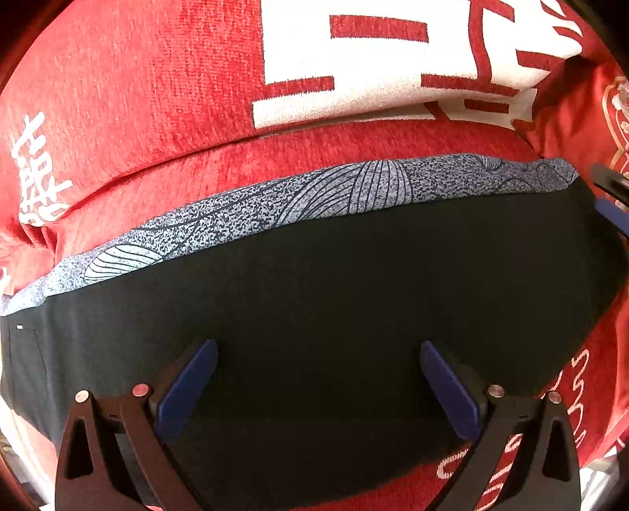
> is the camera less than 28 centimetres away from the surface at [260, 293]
Yes.
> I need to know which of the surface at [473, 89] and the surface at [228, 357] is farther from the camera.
The surface at [473, 89].
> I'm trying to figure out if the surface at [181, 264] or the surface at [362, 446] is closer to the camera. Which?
The surface at [362, 446].
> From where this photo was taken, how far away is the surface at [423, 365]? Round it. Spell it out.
Nine centimetres.
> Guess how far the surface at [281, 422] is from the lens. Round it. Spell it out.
Nine centimetres.
